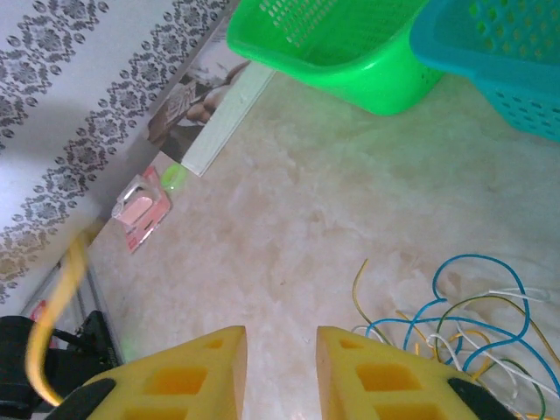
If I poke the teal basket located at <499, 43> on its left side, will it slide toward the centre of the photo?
no
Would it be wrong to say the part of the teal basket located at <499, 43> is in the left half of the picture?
yes
